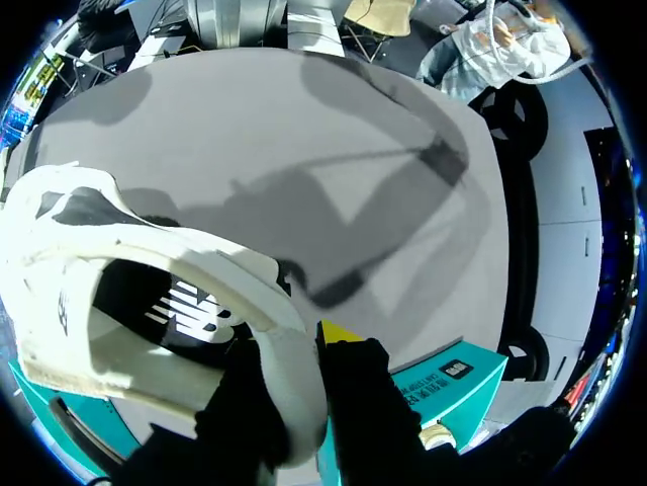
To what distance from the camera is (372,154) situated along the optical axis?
31.7 centimetres

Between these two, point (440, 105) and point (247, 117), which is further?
point (440, 105)

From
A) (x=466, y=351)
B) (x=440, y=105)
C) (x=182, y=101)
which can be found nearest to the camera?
(x=182, y=101)

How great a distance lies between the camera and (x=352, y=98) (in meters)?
0.311

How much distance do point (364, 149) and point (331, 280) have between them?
0.210 m

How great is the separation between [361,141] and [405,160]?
0.299ft

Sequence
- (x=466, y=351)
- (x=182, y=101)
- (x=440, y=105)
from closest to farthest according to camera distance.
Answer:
(x=182, y=101)
(x=466, y=351)
(x=440, y=105)

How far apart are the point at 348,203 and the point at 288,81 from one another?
231 millimetres

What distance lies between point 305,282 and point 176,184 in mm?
224

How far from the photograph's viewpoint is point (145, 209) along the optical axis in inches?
8.80

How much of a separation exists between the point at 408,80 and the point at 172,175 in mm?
514

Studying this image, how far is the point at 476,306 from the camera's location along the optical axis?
15.52 inches

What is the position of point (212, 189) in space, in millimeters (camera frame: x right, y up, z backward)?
(-135, 69, -252)

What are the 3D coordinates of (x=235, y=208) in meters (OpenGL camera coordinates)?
(-0.104, 0.044, -0.260)

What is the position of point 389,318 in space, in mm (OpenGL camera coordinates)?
(120, -124, -319)

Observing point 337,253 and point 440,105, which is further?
point 440,105

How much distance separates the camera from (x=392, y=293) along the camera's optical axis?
0.321 metres

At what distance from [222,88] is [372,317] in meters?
0.435

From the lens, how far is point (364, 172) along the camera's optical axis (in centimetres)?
31.2

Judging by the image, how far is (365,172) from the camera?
31.2 centimetres

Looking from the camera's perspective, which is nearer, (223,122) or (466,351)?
(223,122)

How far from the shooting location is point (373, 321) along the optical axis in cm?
31.0

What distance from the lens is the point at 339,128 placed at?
0.993 feet
